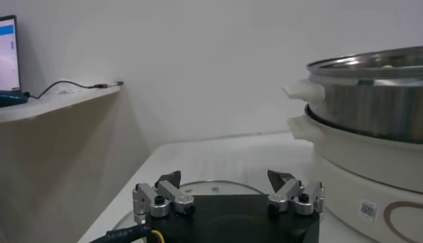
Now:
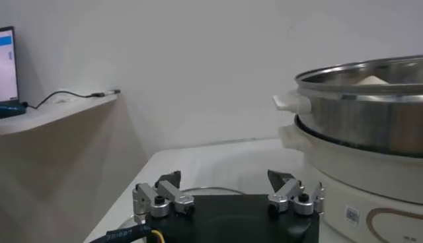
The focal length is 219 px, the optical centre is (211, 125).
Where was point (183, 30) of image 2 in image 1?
[188, 20]
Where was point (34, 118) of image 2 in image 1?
[35, 106]
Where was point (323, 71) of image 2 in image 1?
[336, 61]
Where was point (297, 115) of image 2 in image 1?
[307, 106]
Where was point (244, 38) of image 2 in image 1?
[251, 29]
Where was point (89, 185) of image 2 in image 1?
[91, 178]
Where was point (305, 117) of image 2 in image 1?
[318, 107]
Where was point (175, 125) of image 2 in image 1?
[179, 118]
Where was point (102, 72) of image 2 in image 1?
[105, 63]
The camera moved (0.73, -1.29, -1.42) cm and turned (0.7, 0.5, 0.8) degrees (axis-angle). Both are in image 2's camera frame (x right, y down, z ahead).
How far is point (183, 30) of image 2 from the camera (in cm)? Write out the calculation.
Same point in image 1: (188, 20)
Lens distortion: small
Corrected for the turn = (188, 20) rotated by (-0.7, -0.5, -0.8) degrees = (185, 24)
Disparity in y = 24 - 30 = -6 px, too small to triangulate
Depth by eye ≈ 65.6 cm
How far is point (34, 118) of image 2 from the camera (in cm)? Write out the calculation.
Same point in image 1: (35, 106)
Lens distortion: small
Corrected for the turn = (35, 106) rotated by (-0.7, -0.5, -0.8) degrees = (32, 111)
Disparity in y = 111 - 118 = -7 px, too small to triangulate
Depth by eye ≈ 42.8 cm
